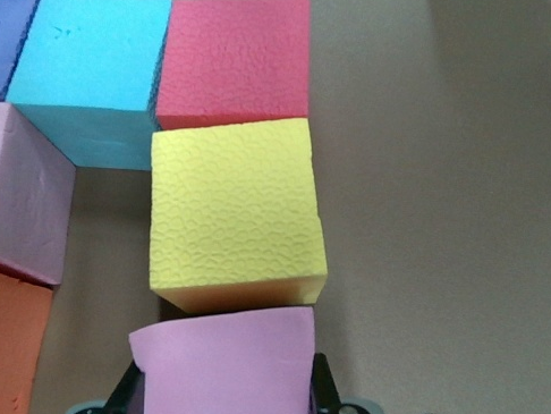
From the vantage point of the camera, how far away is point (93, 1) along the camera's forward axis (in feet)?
0.64

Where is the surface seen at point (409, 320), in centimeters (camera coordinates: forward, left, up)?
(19.7, -6.0, -5.1)

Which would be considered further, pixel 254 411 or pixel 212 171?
pixel 212 171

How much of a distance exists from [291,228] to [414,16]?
0.595 ft

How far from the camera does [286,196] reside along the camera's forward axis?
0.499 ft

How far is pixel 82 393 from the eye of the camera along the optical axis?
0.617 ft

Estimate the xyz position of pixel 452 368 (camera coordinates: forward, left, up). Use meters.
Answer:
(0.189, -0.076, -0.070)

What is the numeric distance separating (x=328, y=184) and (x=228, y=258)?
0.09 metres

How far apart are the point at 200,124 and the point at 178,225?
0.05 m

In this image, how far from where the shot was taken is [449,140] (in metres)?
0.23

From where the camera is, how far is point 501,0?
26.4cm

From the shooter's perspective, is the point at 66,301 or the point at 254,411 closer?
the point at 254,411

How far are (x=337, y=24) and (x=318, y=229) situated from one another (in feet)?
0.53

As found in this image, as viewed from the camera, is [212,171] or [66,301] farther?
[66,301]

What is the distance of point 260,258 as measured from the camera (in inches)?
5.68

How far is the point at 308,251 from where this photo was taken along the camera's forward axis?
145 mm

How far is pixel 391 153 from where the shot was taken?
0.749ft

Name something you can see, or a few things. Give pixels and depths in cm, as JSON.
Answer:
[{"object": "yellow block", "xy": [235, 219], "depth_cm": 14.9}, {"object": "pink block", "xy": [223, 400], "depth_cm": 12.8}]
